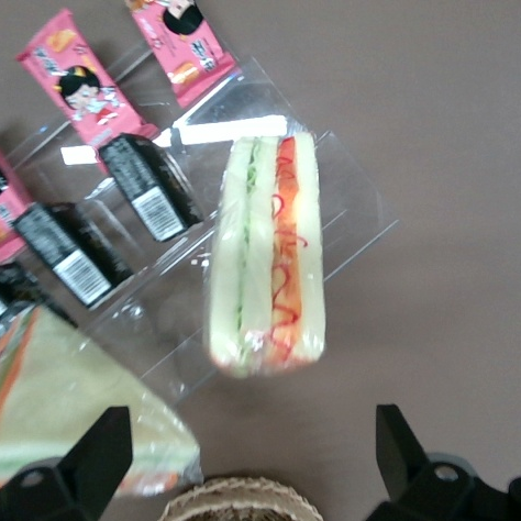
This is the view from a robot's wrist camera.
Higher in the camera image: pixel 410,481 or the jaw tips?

the jaw tips

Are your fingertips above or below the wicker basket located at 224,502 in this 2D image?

above

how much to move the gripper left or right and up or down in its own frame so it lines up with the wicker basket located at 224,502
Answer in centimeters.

left by 4.8 centimeters, down by 20.4 centimeters

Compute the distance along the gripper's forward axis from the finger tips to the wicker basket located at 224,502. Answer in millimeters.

about 221 millimeters

